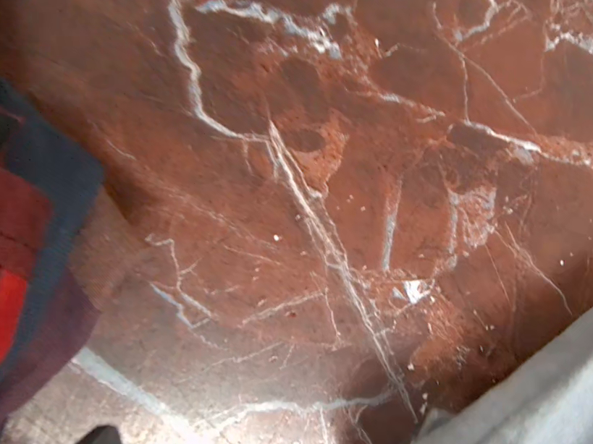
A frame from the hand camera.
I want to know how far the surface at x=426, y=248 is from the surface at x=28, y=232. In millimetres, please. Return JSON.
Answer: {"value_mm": 148}
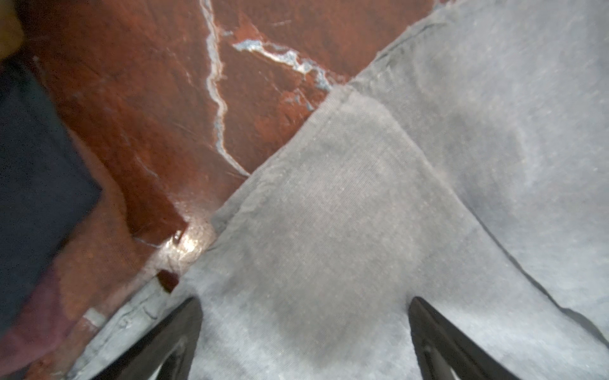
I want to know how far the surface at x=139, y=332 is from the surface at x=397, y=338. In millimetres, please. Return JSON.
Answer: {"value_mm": 113}
